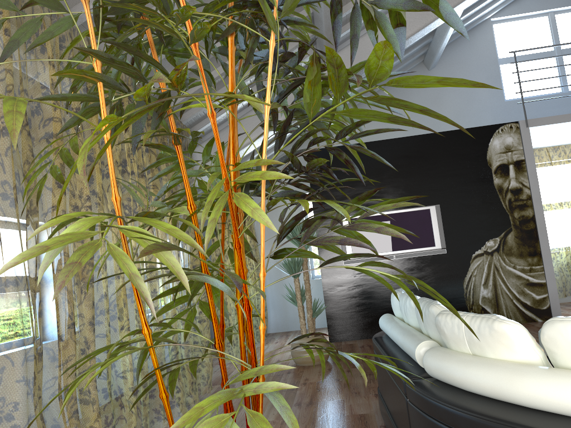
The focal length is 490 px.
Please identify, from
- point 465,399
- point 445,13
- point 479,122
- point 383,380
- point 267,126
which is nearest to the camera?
point 267,126

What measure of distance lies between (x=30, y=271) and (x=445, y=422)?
43.0ft

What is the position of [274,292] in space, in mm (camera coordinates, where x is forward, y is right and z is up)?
(8315, -183, -1327)

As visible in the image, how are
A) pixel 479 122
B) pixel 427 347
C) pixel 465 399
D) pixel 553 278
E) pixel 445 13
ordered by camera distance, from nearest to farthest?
pixel 445 13, pixel 465 399, pixel 427 347, pixel 553 278, pixel 479 122

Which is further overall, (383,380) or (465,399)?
(383,380)

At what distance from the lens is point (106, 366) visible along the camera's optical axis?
0.92m

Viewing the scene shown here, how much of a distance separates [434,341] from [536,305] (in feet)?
16.0

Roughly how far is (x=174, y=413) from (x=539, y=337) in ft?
15.5

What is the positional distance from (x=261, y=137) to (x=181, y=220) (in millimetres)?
4514

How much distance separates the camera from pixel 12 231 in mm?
6108

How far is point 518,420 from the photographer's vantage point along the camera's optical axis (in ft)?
4.67

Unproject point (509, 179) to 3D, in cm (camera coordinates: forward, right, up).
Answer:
(647, 293, 46)

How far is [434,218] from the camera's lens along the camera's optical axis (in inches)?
255

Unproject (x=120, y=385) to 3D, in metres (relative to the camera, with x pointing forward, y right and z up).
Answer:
(6.20, -2.07, -2.16)

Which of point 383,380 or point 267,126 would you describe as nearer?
point 267,126

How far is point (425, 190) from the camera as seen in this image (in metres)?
6.57

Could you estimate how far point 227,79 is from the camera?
4977mm

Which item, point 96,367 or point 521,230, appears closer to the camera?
point 96,367

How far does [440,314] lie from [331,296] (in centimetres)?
467

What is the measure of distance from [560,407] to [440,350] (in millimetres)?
566

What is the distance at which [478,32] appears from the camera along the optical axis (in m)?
8.39

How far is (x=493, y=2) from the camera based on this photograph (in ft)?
25.9

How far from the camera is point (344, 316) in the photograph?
6.52 metres
